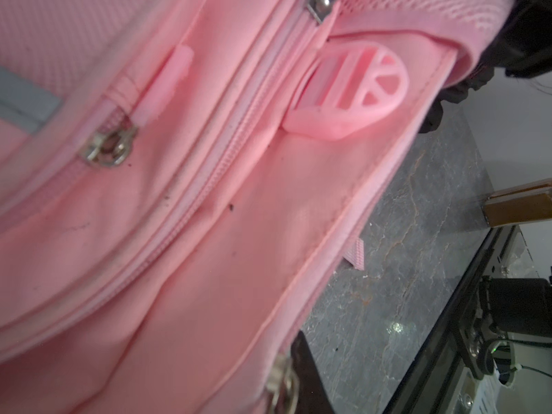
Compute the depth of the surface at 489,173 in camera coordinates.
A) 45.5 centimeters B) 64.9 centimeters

A

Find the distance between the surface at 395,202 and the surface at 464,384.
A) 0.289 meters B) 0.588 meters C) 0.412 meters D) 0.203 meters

D

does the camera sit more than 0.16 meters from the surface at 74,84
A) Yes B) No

B

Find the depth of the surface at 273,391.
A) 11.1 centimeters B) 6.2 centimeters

B

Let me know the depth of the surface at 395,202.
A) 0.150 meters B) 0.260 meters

B

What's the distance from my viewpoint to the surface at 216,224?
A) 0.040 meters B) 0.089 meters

B

